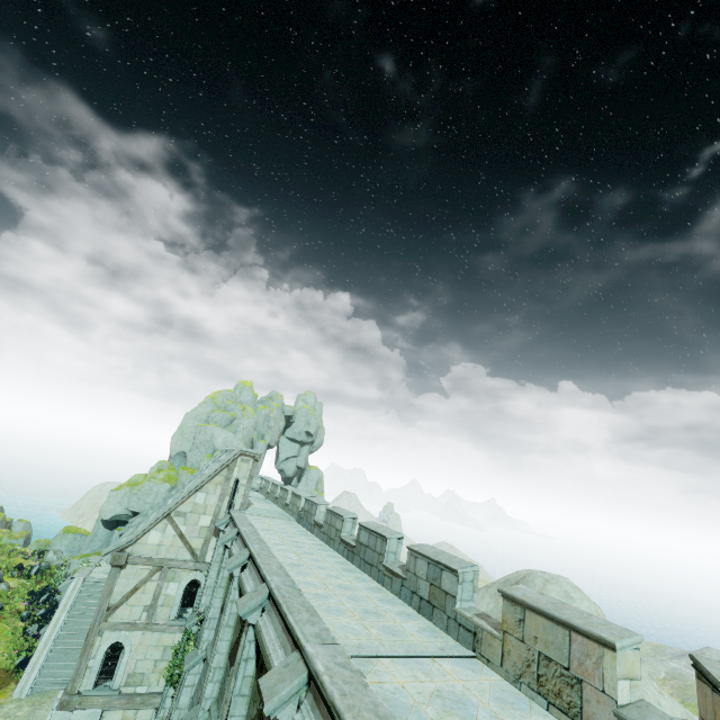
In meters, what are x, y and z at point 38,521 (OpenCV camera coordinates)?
(-66.41, 33.38, 74.44)

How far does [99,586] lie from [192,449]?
43.2ft

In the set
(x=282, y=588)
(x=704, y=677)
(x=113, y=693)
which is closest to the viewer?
(x=704, y=677)

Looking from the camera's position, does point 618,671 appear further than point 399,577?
No

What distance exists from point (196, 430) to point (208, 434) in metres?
1.95

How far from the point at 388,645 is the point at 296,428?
4786 centimetres

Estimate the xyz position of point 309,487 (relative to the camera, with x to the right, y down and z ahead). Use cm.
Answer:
(-785, 2003, 5647)

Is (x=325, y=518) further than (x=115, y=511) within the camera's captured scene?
No

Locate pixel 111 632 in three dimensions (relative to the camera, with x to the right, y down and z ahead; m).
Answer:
(-11.60, 12.75, 16.83)

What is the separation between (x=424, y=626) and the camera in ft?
28.1

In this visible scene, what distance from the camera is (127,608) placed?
17.2 metres

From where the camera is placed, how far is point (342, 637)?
280 inches

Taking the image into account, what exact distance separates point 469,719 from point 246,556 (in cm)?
911

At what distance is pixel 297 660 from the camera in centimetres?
633

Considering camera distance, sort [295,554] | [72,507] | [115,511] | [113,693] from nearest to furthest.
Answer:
[295,554], [113,693], [115,511], [72,507]

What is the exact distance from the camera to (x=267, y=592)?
30.2 feet

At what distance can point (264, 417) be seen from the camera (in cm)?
4331

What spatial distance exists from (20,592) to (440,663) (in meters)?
34.6

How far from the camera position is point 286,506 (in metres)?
23.5

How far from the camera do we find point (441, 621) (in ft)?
28.2

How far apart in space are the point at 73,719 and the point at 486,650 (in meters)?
19.3

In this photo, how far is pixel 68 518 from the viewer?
73.7 metres

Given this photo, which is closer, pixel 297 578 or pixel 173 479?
pixel 297 578
